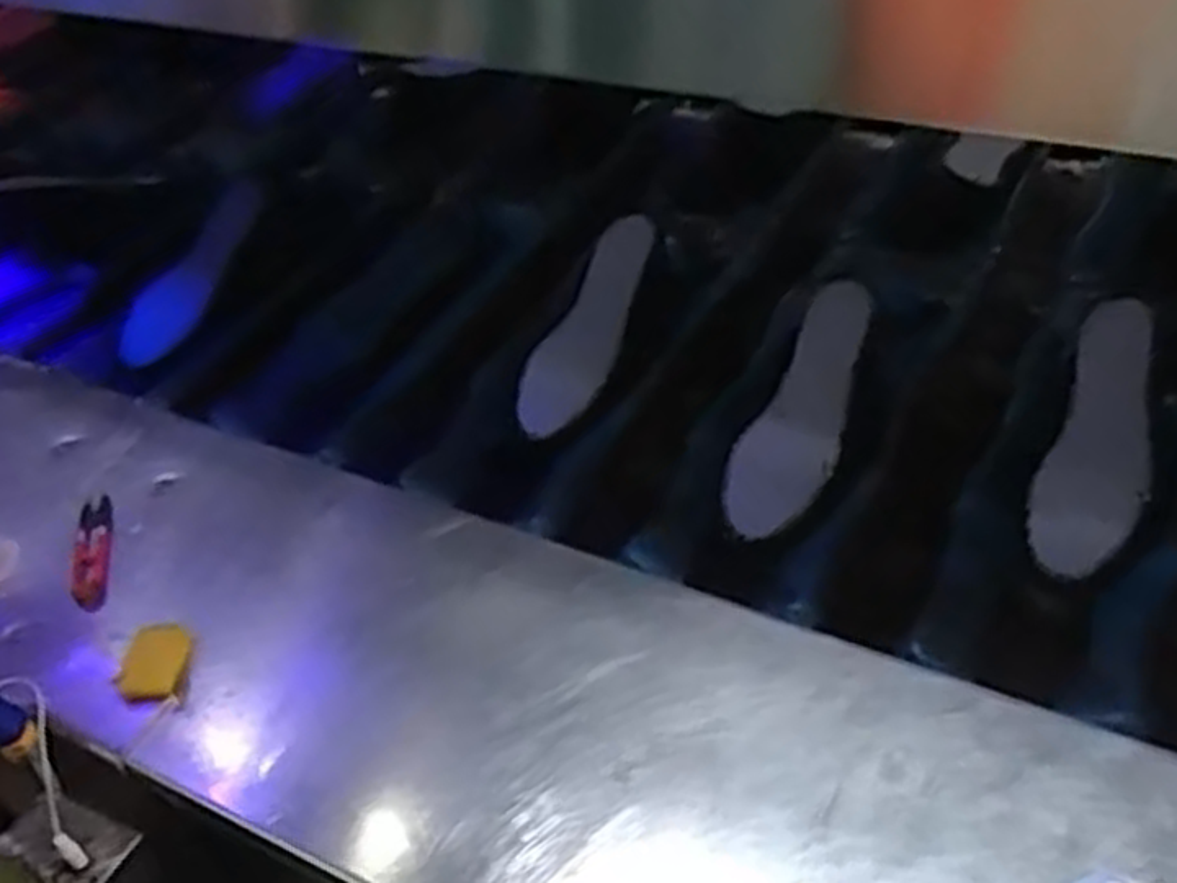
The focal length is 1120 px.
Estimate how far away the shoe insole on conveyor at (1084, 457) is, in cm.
73.3
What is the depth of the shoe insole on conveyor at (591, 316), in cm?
88.8
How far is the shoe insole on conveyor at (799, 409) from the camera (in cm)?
78.4
